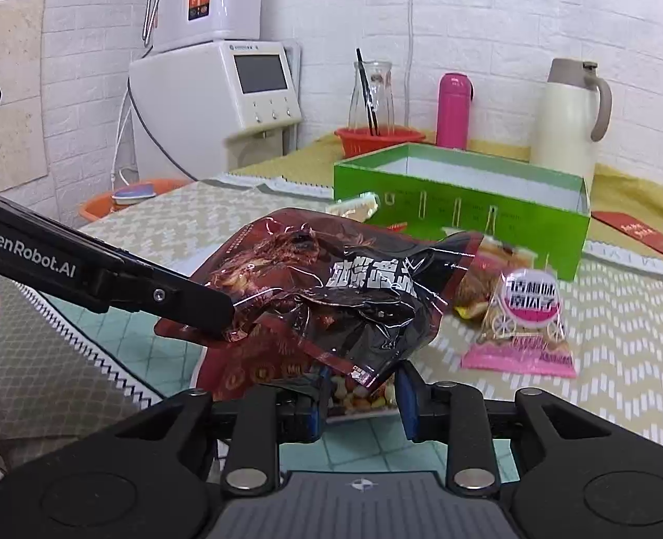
The surface at (634, 42) lies at roughly forty-eight centimetres from the camera.
The camera is separated from the surface at (169, 236) by forty-two centimetres.
From the viewpoint of this photo, the surface at (240, 16) is seventy-five centimetres away.
